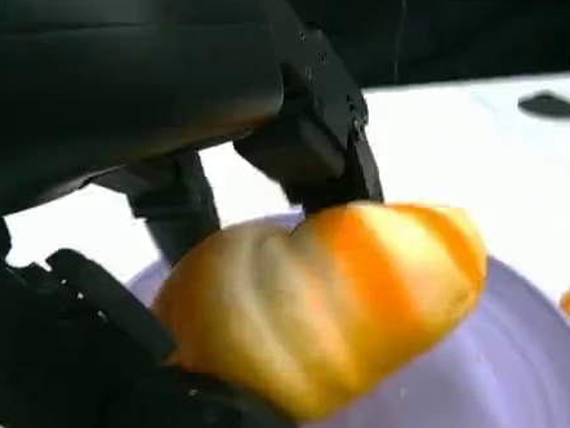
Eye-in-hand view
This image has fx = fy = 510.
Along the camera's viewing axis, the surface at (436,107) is 18.9 in out.
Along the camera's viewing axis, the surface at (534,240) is 11.9 in out.
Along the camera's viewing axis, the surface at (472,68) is 29.0 in out.
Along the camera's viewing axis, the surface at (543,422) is 7.2 in out.
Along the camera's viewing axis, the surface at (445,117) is 18.1 in out.
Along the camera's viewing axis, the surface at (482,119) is 18.0 in out.
